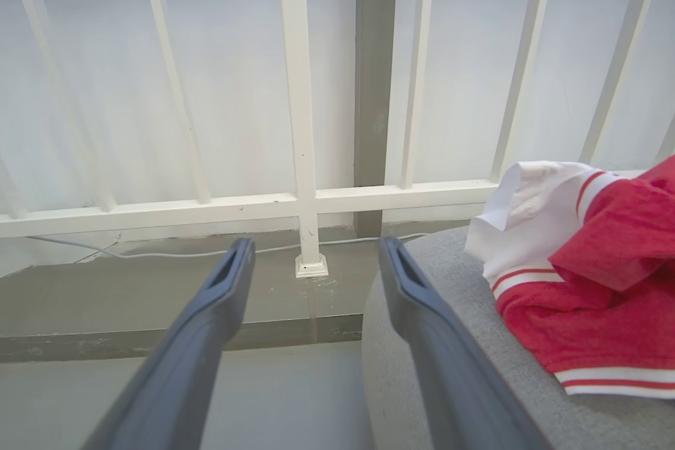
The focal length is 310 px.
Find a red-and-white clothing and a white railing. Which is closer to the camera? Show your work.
Red-and-white clothing: at (590, 238), depth ≈ 15.0 cm
White railing: at (314, 202), depth ≈ 62.5 cm
Compare the depths: 15.0 < 62.5
Answer: red-and-white clothing
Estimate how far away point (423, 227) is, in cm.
85.6
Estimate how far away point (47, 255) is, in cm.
81.7
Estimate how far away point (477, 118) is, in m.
0.808
